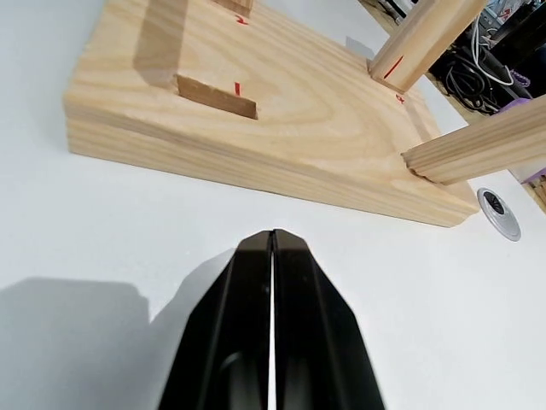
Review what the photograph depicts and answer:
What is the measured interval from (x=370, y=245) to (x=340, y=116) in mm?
82

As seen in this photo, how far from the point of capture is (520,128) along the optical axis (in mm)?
132

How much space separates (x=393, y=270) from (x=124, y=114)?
15.2cm

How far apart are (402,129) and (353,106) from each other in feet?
0.151

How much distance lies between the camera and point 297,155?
12.6 cm

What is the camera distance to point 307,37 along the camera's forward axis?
19.8cm

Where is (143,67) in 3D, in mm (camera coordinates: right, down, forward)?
(-54, -64, 108)

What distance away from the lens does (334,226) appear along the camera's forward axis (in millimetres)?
146

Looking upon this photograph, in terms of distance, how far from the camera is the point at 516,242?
23.9 centimetres

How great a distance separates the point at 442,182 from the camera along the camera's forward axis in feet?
0.571

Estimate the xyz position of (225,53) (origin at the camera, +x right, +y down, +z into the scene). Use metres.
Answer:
(-0.025, -0.091, 0.141)

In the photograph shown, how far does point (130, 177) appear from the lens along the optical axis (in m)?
0.108

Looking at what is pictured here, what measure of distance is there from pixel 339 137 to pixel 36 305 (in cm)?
14.9

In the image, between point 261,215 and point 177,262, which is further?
point 261,215

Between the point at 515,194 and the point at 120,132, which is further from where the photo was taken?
the point at 515,194

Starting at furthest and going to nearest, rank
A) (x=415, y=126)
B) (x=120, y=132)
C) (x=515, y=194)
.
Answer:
(x=515, y=194), (x=415, y=126), (x=120, y=132)

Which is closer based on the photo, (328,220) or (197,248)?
(197,248)

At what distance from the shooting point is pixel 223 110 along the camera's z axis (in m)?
0.119

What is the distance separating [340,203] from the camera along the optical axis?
15.5 cm

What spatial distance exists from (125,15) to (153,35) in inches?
0.62

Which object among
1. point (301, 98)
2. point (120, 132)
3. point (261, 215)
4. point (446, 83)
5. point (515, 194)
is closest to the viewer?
point (120, 132)

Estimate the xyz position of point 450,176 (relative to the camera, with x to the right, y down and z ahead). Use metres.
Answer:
(0.115, -0.029, 0.167)

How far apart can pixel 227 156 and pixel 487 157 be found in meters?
0.148
